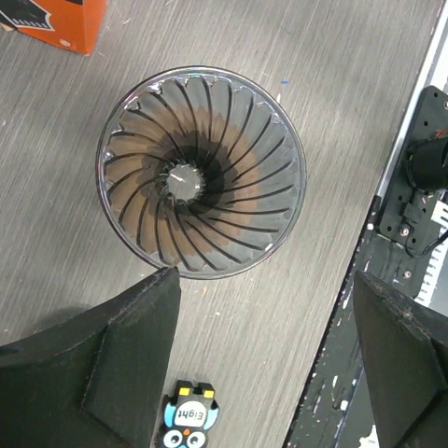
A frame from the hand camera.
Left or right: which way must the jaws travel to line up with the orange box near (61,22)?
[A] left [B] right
A
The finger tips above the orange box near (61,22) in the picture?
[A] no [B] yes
A
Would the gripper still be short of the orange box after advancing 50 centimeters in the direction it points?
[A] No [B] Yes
A
